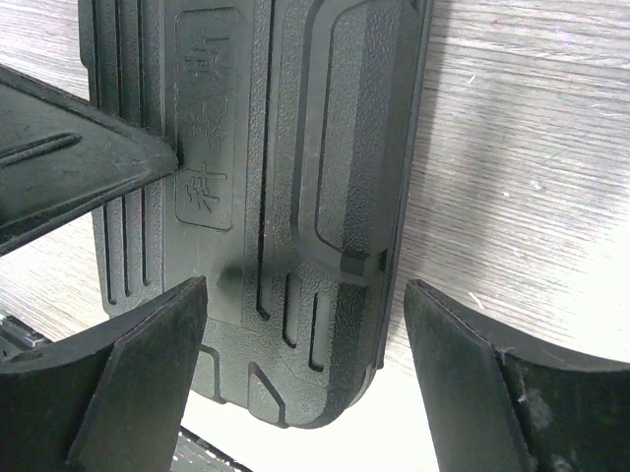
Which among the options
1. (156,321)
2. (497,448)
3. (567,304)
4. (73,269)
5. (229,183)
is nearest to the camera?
(497,448)

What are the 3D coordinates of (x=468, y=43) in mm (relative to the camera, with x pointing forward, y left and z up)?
(160, -66, 82)

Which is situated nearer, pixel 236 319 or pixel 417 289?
pixel 417 289

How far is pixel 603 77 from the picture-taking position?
14.4cm

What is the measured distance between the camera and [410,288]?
140 millimetres

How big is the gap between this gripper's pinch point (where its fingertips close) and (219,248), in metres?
0.036

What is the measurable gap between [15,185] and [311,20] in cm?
10.5

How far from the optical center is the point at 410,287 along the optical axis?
14.0 centimetres

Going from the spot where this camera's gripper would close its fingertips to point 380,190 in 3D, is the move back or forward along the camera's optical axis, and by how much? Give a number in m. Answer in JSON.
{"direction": "back", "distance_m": 0.019}

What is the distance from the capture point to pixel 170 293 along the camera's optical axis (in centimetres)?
12.2

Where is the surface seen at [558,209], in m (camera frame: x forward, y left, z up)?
(0.159, -0.103, 0.013)

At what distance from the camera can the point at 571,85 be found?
149 millimetres

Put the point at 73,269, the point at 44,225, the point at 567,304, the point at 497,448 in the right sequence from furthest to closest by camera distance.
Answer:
the point at 73,269 → the point at 567,304 → the point at 44,225 → the point at 497,448

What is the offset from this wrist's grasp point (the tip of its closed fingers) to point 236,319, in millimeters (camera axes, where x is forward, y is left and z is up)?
(6, 27, -14)

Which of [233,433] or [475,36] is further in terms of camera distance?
[233,433]

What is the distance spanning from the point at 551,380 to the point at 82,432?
0.080 metres

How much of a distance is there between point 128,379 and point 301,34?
110mm

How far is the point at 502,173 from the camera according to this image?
16.5 cm

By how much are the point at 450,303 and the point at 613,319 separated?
98mm

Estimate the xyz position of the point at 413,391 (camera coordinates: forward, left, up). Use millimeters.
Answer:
(202, -55, -80)

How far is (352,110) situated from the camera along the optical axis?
0.121 meters

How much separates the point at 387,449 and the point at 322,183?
0.167 metres

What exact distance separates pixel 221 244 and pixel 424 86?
4.41 inches

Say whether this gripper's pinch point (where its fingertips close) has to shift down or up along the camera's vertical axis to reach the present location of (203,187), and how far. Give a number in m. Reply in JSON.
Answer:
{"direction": "up", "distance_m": 0.038}

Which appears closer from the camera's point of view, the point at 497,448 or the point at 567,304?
the point at 497,448

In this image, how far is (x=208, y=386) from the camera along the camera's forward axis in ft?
0.565

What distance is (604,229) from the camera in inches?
6.04
